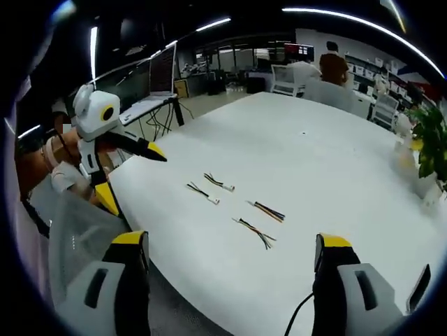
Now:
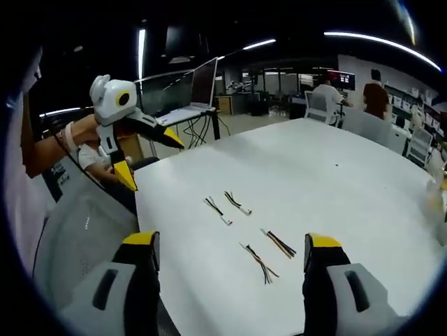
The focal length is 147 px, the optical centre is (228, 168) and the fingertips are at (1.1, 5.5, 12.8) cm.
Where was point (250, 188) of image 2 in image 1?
[227, 166]
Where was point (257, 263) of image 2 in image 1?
[253, 232]
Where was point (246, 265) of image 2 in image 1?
[242, 236]
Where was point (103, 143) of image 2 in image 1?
[84, 160]
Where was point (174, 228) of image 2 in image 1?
[165, 219]
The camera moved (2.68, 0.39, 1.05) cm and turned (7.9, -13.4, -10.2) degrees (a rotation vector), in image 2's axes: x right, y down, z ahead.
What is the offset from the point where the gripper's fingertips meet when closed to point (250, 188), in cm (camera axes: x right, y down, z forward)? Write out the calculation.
Same point in image 1: (227, 166)
Lens distortion: small
Without the rotation = (227, 166) rotated by (-7.9, 13.4, 10.2) degrees = (260, 190)
Shift in x = 260 - 250 = 10 px
Pixels from centre = 260 - 228 = 32 px
Depth = (focal length * move right - pixels from centre * move ahead) / shift = (147 * 2.68 - 32 * 1.05) / 10 = (393.96 - 33.6) / 10 = 360.36 / 10 = 36.0 cm
Right of the camera ≈ 5.5 cm
Down from the camera ≈ 5.0 cm
From the fingertips = (right, down, depth) - fingertips = (5.5, 5.0, 36.0) - (1.1, 5.5, 12.8) = (4.4, -0.5, 23.2) cm
If I closed now, would that point be between the fingertips? no
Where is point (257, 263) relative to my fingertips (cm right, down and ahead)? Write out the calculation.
Same point in image 1: (253, 232)
Lens distortion: too large to triangulate
Depth ≈ 19.8 cm
Right of the camera ≈ 4.7 cm
Down from the camera ≈ 15.3 cm
From the fingertips = (right, down, depth) - fingertips = (4.7, 15.3, 19.8) - (1.1, 5.5, 12.8) = (3.6, 9.8, 7.0) cm
If I closed now, would that point be between the fingertips? no
